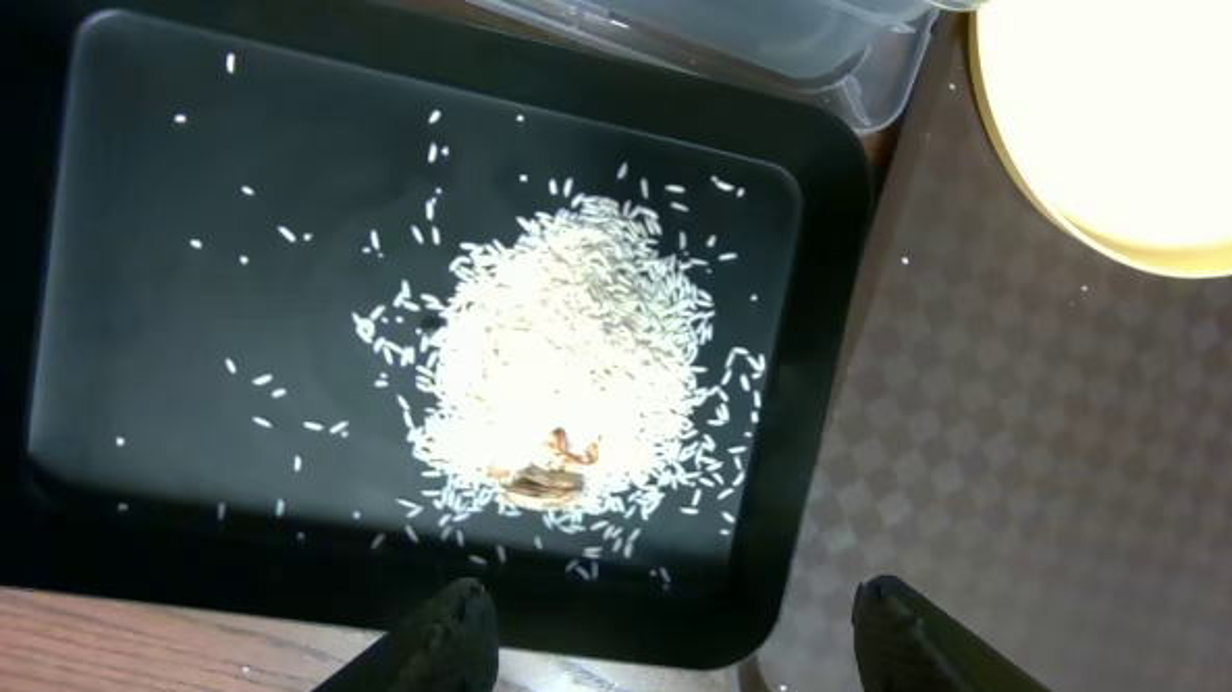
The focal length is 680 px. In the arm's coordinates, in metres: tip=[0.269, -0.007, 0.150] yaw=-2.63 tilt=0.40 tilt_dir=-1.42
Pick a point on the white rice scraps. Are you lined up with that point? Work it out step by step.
White rice scraps: pixel (561, 385)
Going straight down, the gripper lands at: (605, 431)
Gap right in the image ≈ -0.016 m
Gap up in the image ≈ 0.017 m
Image right, in the arm's axes = (cos(yaw), sin(yaw)) = (cos(-2.63), sin(-2.63)) = (-0.872, -0.490)
Image up, in the arm's axes = (-sin(yaw), cos(yaw)) = (0.490, -0.872)
Move = gap right × image right + gap up × image up = -0.016 × (-0.872, -0.490) + 0.017 × (0.490, -0.872) = (0.022, -0.007) m
New position = tip + move = (0.269, -0.007) + (0.022, -0.007) = (0.291, -0.014) m
Distance to move = √(0.022² + (-0.007)²) = 0.023 m
Lined up (within 0.02 m)? 0.023 ≥ 0.02, so no
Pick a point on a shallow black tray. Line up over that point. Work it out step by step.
Shallow black tray: pixel (188, 312)
Going straight down, the gripper lands at: (605, 431)
Gap right in the image ≈ -0.141 m
Gap up in the image ≈ 0.041 m
Image right, in the arm's axes = (cos(yaw), sin(yaw)) = (cos(-2.63), sin(-2.63)) = (-0.872, -0.490)
Image up, in the arm's axes = (-sin(yaw), cos(yaw)) = (0.490, -0.872)
Move = gap right × image right + gap up × image up = -0.141 × (-0.872, -0.490) + 0.041 × (0.490, -0.872) = (0.143, 0.033) m
New position = tip + move = (0.269, -0.007) + (0.143, 0.033) = (0.412, 0.026) m
Distance to move = √(0.143² + 0.033²) = 0.147 m
Lined up before the move (within 0.02 m)? 0.147 ≥ 0.02, so no
